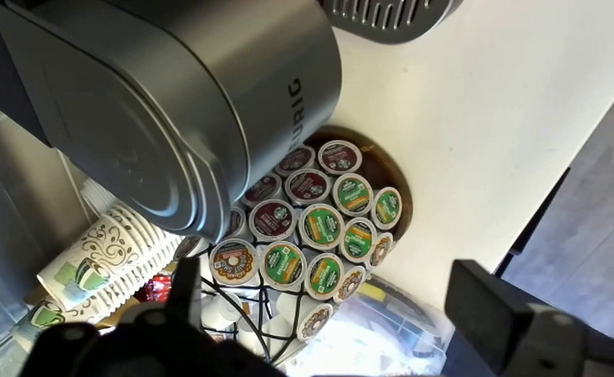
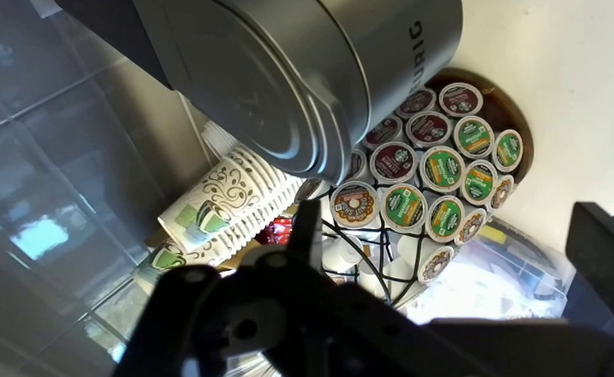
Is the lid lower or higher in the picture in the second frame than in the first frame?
higher

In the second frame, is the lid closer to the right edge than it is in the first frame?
yes

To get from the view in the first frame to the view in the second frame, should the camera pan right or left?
left

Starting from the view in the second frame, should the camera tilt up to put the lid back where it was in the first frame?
yes

